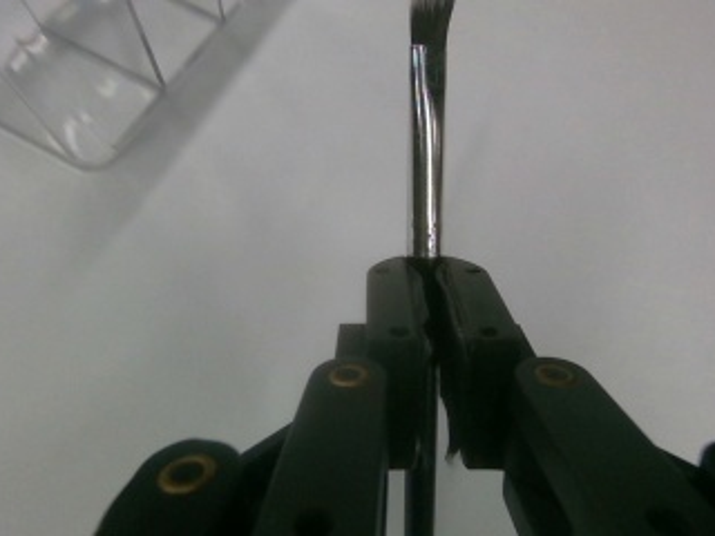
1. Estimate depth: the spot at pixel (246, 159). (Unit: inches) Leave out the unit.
7
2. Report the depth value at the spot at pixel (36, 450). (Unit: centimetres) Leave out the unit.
15
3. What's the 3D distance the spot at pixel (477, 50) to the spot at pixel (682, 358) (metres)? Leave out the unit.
0.15
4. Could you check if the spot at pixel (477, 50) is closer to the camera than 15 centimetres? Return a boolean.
False
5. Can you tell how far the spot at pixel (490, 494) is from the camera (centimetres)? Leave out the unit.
15
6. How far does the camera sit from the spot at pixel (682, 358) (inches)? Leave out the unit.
7
